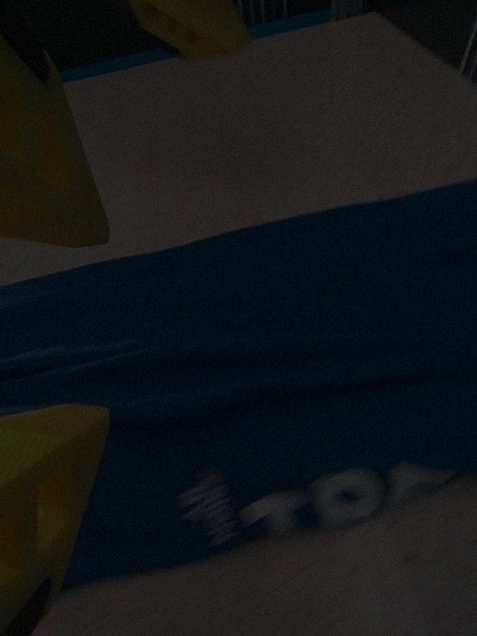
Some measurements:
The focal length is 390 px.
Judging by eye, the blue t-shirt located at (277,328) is twenty-five centimetres from the camera.
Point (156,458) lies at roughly twenty-one centimetres from the camera.
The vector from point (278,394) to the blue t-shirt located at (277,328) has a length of four centimetres.
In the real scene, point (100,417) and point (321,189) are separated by thirty-one centimetres, point to point.
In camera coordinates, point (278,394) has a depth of twenty-two centimetres.
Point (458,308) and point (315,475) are fourteen centimetres apart.
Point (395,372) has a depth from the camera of twenty-two centimetres.
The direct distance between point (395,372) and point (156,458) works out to fourteen centimetres.
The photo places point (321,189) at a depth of thirty-four centimetres.
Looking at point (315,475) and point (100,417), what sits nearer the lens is point (100,417).
